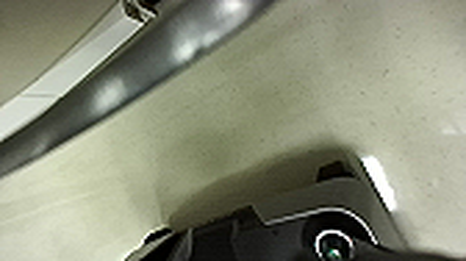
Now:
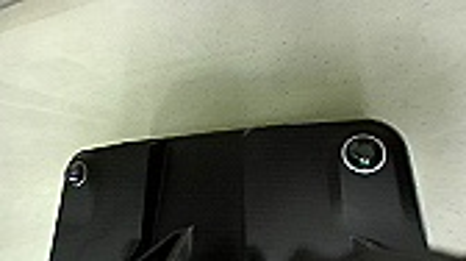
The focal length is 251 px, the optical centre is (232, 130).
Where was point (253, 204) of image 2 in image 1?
out of view
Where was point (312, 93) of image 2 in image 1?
[284, 135]
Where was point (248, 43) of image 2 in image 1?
[209, 104]
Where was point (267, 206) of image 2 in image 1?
out of view
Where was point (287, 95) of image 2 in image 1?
[263, 144]
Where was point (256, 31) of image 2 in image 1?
[212, 91]
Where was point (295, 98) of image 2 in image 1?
[271, 145]
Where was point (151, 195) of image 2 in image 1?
out of view
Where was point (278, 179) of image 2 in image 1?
out of view
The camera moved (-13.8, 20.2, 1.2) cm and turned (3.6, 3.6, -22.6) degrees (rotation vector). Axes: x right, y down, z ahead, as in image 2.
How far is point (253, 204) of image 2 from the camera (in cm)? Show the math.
Match in image 1: out of view, so can't triangulate
Estimated depth ≈ 38.0 cm
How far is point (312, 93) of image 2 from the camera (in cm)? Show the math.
Match in image 1: (284, 135)
Lens distortion: small
Corrected for the turn = (284, 135) rotated by (-3.6, -3.6, 22.6) degrees = (259, 167)
Shift in y = 167 − 93 = 74 px
Pixels from centre = 167 − 130 = 37 px
Depth = (focal length × move down − pixels from centre × move ahead) / shift = (251 × 20.2 − 37 × 1.2) / 74 = (5070.2 − 44.4) / 74 = 5025.8 / 74 = 67.9 cm
